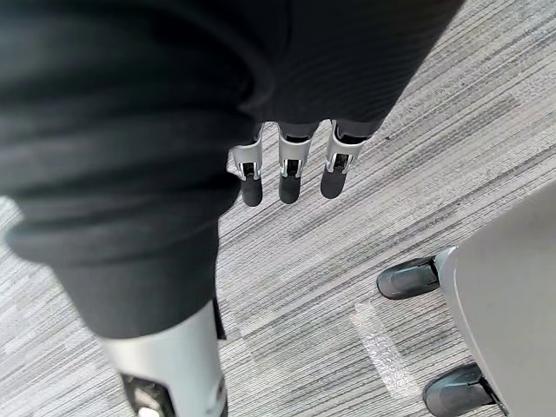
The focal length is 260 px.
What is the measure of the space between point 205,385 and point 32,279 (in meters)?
1.06

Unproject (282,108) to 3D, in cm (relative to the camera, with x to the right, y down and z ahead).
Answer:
(0.4, -3.5, 8.4)

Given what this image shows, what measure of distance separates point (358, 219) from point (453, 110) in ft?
0.93

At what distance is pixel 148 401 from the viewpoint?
0.06 m

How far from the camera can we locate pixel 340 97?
3.28 inches

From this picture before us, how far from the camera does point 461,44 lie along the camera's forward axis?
0.53 metres

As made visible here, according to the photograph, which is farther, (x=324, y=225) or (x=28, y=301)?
(x=28, y=301)

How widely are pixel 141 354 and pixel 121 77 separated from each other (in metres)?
0.06

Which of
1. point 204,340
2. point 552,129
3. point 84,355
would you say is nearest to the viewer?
point 204,340

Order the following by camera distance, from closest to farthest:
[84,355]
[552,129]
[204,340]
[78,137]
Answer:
[78,137]
[204,340]
[552,129]
[84,355]

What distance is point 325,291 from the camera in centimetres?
55.8

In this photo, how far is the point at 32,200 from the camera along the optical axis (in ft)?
0.15

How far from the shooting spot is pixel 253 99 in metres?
0.06

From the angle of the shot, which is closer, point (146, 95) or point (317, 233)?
point (146, 95)

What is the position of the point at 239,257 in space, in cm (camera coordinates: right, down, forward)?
(-7.5, 9.1, 61.3)

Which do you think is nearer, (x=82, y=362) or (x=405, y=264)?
(x=405, y=264)

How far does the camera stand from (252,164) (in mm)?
149

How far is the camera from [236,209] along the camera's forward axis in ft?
2.06

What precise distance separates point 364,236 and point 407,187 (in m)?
0.13

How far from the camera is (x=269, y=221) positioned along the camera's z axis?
598 millimetres

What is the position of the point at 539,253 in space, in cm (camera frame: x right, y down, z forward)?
(13.1, 1.7, 12.6)

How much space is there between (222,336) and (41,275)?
101.8 cm

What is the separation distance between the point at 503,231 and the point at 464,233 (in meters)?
0.45
